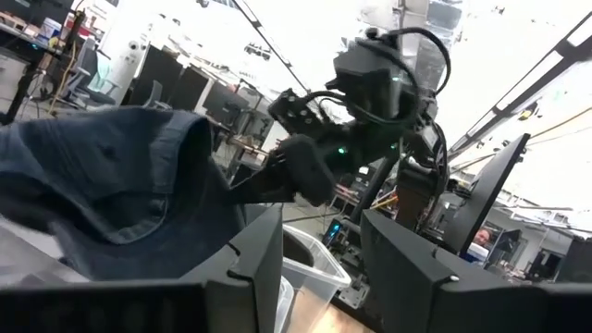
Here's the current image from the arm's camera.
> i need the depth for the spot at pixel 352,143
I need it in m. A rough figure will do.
The spot at pixel 352,143 sits about 0.32 meters away.
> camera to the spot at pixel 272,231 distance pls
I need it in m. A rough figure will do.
I'd say 0.08 meters.
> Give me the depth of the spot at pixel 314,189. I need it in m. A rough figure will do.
Approximately 0.26 meters.
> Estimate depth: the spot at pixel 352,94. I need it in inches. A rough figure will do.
11 inches or so.
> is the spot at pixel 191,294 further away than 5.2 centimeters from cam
No.
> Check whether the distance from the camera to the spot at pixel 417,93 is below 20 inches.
Yes.
